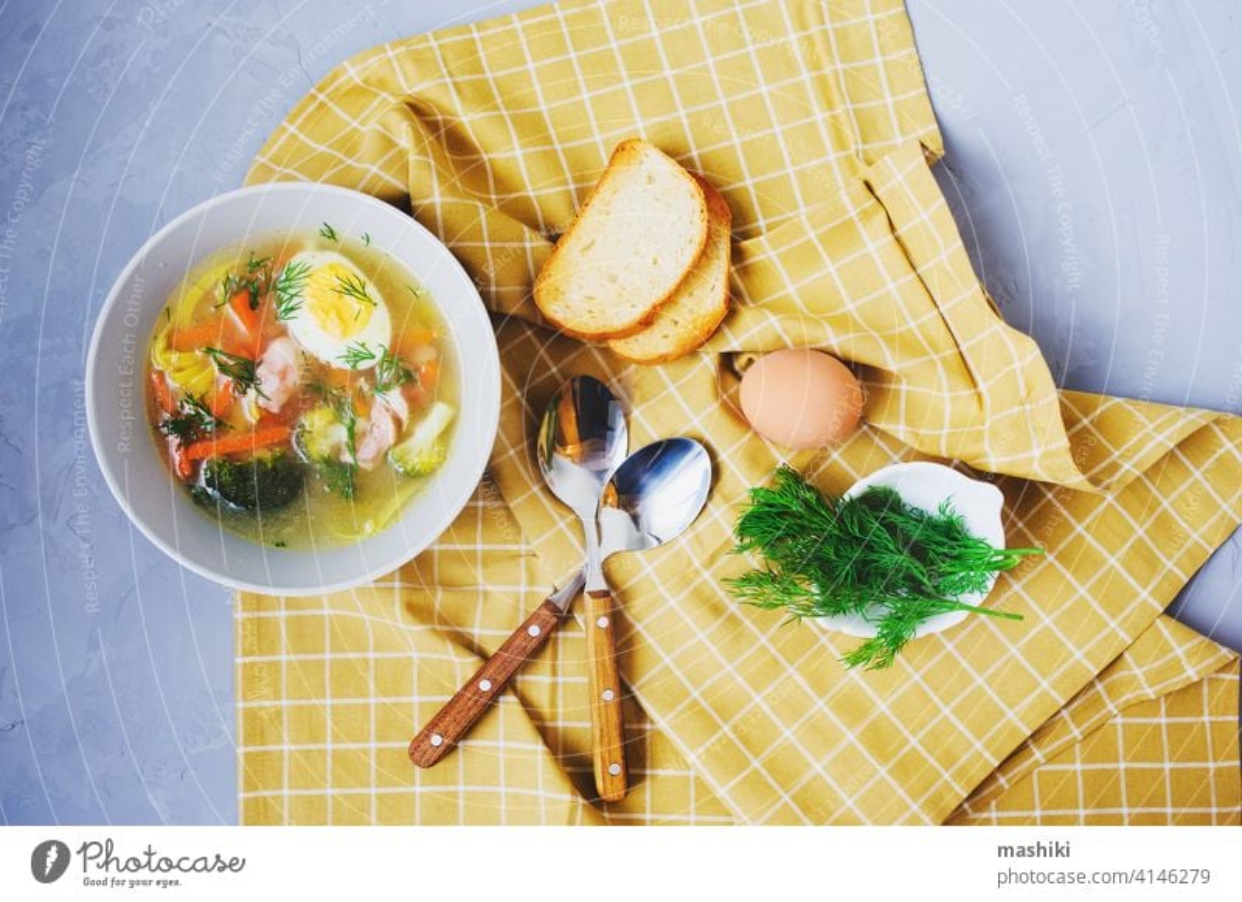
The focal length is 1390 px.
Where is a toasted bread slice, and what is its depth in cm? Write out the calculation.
Pixel: (624, 247)
Endpoints: (568, 333), (677, 163)
Size in the image = √((677 - 568)² + (333 - 163)²) = 202 px
True size ≈ 9.3 cm
Distance from the camera = focal length × true size / size in the image = 1390 × 9.3 / 202 = 64.0 cm
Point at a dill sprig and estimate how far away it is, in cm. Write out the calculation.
Pixel: (863, 562)
Endpoints: (739, 541), (1040, 553)
Size in the image = √((1040 - 739)² + (553 - 541)²) = 301 px
True size ≈ 13.7 cm
Distance from the camera = focal length × true size / size in the image = 1390 × 13.7 / 301 = 63.3 cm
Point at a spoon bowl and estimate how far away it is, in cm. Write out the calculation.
Pixel: (581, 443)
Endpoints: (587, 376), (589, 541)
Size in the image = √((589 - 587)² + (541 - 376)²) = 165 px
True size ≈ 7.7 cm
Distance from the camera = focal length × true size / size in the image = 1390 × 7.7 / 165 = 64.9 cm
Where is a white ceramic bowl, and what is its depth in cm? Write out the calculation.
Pixel: (134, 430)
Endpoints: (106, 474), (475, 291)
Size in the image = √((475 - 106)² + (474 - 291)²) = 412 px
True size ≈ 18.0 cm
Distance from the camera = focal length × true size / size in the image = 1390 × 18.0 / 412 = 60.7 cm
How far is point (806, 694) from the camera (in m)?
0.644
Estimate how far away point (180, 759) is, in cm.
66.2
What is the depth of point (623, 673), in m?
0.647
